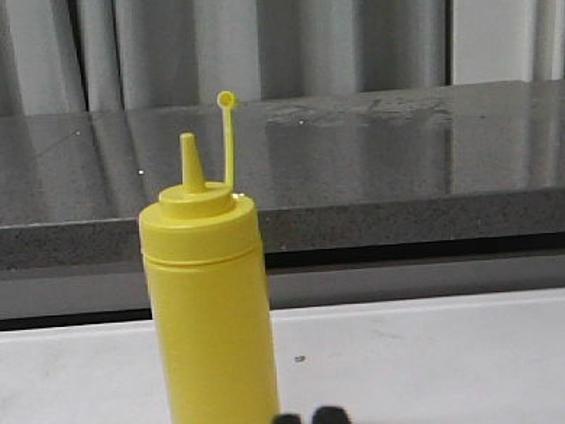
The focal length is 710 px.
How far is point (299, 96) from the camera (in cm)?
121.5
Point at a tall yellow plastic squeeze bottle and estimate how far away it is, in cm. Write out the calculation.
Position in the image: (199, 235)
Opposite edges: (153, 305), (266, 288)
Size in the image = √((266 - 153)² + (305 - 288)²) = 114 px
True size ≈ 5.8 cm
Depth = focal length × true size / size in the image = 710 × 5.8 / 114 = 36.1 cm
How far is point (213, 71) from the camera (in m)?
1.202
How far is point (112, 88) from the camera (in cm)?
116.5
